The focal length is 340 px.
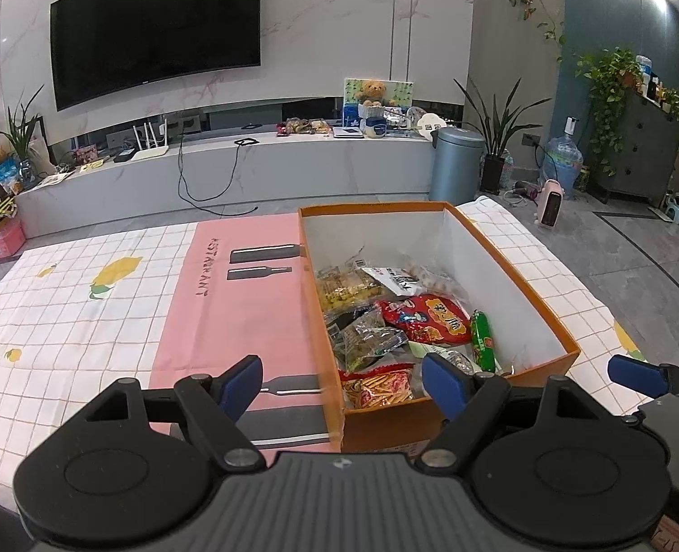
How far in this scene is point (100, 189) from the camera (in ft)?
4.632

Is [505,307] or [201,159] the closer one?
[505,307]

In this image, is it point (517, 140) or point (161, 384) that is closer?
point (161, 384)

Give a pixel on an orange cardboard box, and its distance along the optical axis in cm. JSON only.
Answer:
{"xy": [510, 310], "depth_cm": 33.1}

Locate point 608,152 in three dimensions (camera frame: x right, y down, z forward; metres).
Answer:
(2.012, -0.940, 1.787)

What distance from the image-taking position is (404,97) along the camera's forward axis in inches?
66.00

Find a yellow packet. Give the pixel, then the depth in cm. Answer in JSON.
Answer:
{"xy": [346, 285], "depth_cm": 40.7}

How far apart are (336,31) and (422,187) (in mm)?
980

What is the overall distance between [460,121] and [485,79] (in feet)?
1.109

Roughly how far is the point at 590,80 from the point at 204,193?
107.23 inches

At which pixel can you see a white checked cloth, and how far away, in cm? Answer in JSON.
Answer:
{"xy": [70, 304], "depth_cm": 43.2}

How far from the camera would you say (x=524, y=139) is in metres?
1.950

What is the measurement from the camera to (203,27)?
3.929 feet

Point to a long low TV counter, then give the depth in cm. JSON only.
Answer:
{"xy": [280, 171], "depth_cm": 158.4}

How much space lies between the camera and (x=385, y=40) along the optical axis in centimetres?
148.1

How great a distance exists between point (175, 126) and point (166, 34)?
0.534 m

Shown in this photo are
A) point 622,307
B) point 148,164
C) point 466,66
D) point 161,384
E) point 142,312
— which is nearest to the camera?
point 161,384

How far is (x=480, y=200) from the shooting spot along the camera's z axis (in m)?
0.772

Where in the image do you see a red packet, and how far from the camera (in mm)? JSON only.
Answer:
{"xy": [423, 319], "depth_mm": 380}

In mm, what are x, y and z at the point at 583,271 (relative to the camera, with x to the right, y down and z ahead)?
(1128, -28, 1256)

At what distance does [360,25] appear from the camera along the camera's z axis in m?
1.408

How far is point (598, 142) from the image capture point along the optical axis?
1834 millimetres

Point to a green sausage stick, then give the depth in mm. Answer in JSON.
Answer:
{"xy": [482, 340], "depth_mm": 358}
